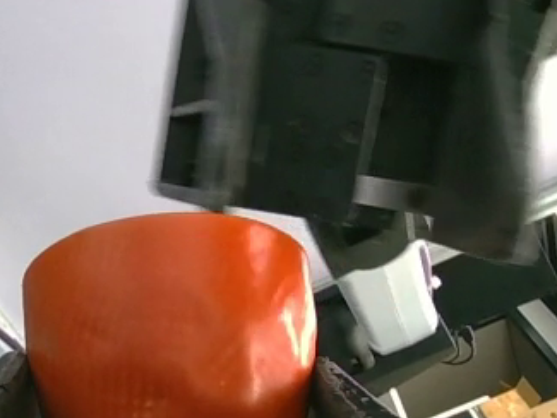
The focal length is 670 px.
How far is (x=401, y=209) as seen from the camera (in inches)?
8.48

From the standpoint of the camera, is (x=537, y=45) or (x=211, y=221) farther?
(x=537, y=45)

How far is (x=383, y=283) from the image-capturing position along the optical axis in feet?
1.424

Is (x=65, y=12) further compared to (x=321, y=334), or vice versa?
(x=65, y=12)

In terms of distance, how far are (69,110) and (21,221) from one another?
14.5 centimetres

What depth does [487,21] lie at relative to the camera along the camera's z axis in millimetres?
180

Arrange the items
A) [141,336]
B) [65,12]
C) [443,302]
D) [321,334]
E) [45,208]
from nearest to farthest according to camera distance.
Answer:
1. [141,336]
2. [321,334]
3. [65,12]
4. [45,208]
5. [443,302]

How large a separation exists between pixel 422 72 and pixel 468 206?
7.0cm

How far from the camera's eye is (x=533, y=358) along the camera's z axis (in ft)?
14.488

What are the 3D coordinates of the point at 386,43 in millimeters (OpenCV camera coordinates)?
(30, -46, 202)

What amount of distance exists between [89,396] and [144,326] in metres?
0.016

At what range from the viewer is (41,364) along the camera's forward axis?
0.401ft

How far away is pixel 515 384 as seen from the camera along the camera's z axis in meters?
4.443

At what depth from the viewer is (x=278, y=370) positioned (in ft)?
0.405

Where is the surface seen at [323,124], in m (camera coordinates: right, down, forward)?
(0.012, -0.024, 0.204)

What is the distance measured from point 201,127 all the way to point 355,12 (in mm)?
54

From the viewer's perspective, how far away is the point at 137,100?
70.0cm

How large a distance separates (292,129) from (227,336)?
9.8cm

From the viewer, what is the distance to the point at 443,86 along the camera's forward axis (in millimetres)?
212

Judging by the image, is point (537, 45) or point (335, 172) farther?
point (335, 172)

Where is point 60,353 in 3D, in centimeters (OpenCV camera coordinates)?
(-4.0, 2.7, 11.8)

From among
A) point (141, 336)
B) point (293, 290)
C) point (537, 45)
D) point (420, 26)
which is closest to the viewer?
point (141, 336)

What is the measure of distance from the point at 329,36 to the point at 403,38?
2.1 centimetres
